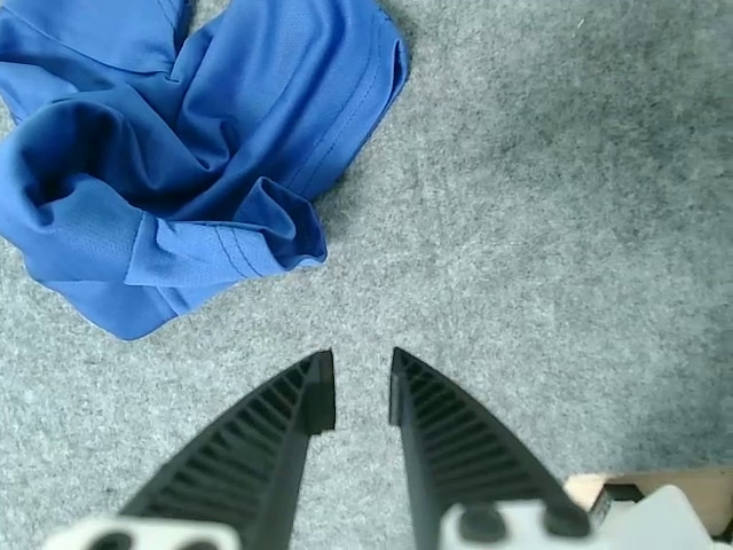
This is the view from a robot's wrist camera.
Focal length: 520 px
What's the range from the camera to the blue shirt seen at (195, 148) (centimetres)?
In camera coordinates, the blue shirt seen at (195, 148) has a depth of 25.2 cm.
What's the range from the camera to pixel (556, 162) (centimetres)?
In camera coordinates, pixel (556, 162) has a depth of 22.7 cm.
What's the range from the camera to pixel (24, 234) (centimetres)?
In camera coordinates, pixel (24, 234) has a depth of 17.6 cm.
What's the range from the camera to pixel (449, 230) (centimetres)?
In camera coordinates, pixel (449, 230) has a depth of 24.3 cm.
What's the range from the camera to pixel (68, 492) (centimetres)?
In camera coordinates, pixel (68, 492) has a depth of 33.1 cm.
